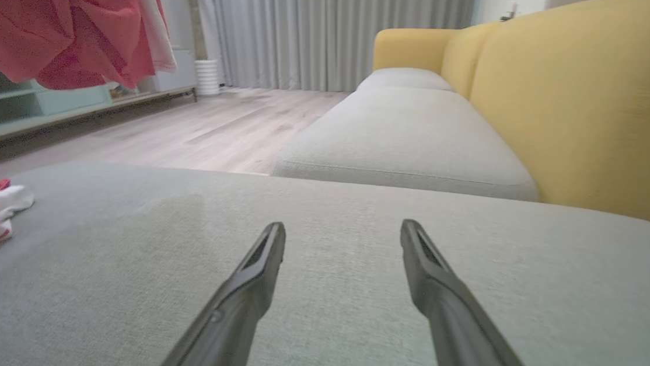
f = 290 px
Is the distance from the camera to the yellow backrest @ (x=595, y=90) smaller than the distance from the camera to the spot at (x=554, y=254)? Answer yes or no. no
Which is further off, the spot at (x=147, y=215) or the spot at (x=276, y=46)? spot at (x=276, y=46)
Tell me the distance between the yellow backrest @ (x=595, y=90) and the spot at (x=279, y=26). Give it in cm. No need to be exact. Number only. 369
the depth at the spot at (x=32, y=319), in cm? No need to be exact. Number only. 20
